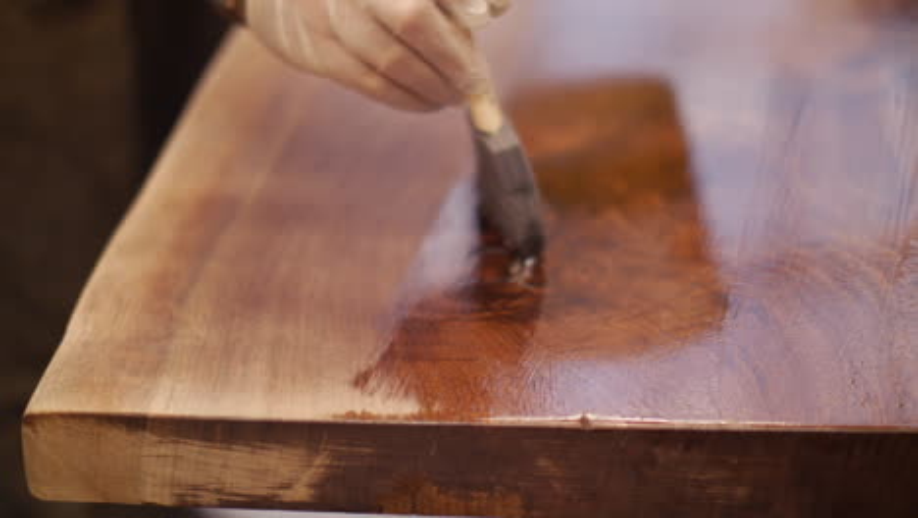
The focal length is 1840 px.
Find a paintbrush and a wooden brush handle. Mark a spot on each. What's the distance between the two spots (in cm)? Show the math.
Paintbrush: pixel (505, 179), depth ≈ 104.4 cm
Wooden brush handle: pixel (485, 108), depth ≈ 104.5 cm
Difference across the image ≈ 4.2 cm
Depth difference = 104.5 - 104.4 = 0.1 cm
Straight-line distance = sqrt(difference across the image^2 + depth difference^2) = sqrt(4.2^2 + 0.1^2) = 4.2 cm
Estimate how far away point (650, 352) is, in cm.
98.1
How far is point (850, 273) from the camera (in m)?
1.025
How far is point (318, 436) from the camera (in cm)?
95.0
